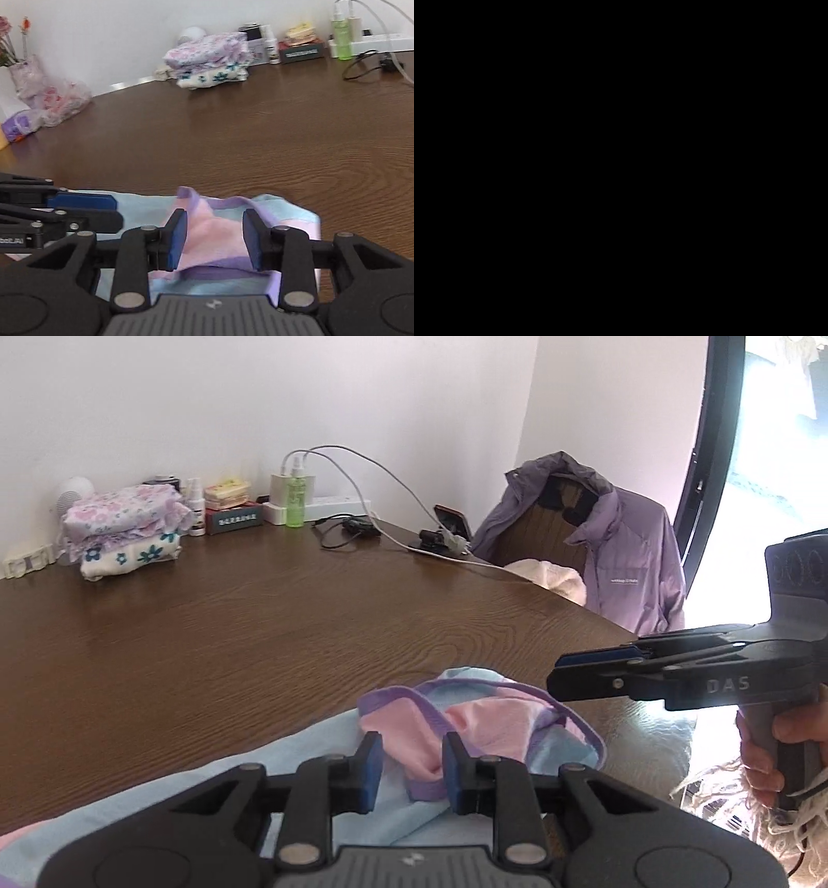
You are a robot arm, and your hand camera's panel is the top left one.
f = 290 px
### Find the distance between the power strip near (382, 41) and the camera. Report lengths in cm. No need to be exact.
51cm

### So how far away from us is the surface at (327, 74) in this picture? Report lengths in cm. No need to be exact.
51cm

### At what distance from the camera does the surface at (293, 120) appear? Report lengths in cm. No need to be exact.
40cm

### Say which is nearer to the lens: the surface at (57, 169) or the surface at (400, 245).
the surface at (400, 245)

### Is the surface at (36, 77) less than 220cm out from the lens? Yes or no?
yes

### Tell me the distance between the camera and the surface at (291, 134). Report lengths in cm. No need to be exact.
37cm

